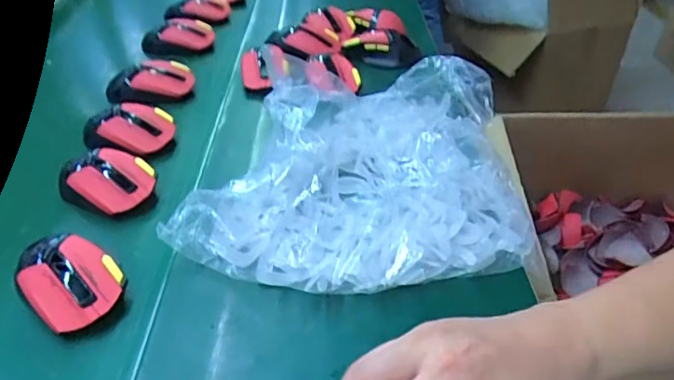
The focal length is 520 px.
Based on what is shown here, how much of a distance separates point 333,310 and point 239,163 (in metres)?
0.226

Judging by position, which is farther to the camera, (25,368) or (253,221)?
(253,221)

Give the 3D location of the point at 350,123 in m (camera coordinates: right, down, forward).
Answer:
(0.015, -0.074, 0.579)

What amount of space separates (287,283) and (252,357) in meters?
0.067

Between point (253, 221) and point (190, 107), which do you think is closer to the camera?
point (253, 221)

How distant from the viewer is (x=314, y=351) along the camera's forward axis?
377 millimetres

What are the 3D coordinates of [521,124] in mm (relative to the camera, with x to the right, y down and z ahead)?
(271, -96, 760)

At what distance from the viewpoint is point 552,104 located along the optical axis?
1855 millimetres

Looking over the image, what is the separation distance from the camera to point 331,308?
403mm

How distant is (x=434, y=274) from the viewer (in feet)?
1.392

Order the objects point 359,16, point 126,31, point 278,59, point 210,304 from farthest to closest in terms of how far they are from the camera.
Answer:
1. point 126,31
2. point 359,16
3. point 278,59
4. point 210,304

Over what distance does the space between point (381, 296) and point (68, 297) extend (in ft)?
0.787

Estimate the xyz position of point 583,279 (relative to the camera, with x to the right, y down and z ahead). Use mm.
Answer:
(350, 128, 738)

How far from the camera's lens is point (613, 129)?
0.758 metres

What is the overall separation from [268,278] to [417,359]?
0.593 ft

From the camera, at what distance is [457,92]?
0.605 meters

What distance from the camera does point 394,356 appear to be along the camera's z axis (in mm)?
284

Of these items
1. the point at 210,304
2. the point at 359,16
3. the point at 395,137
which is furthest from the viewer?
the point at 359,16

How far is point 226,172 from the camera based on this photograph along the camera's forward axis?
56.0cm

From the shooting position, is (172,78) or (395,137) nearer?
(395,137)

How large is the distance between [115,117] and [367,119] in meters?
0.290

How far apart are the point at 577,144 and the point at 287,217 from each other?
0.513 m

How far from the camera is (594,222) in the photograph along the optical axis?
0.779 metres
